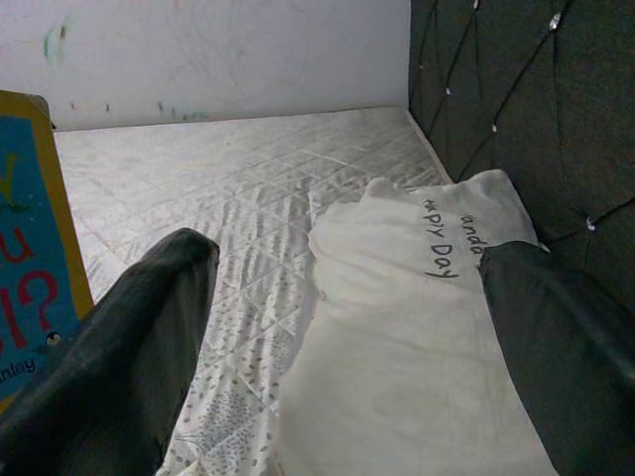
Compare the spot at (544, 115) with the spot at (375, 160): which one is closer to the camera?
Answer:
Closer: the spot at (544, 115)
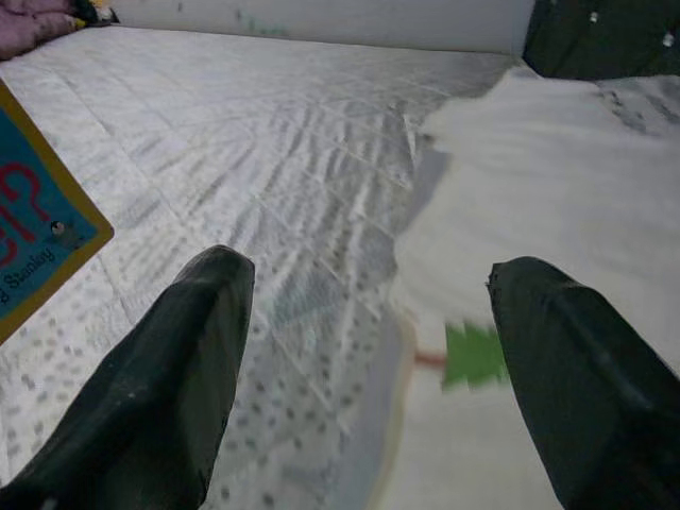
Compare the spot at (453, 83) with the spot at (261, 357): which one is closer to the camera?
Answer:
Closer: the spot at (261, 357)
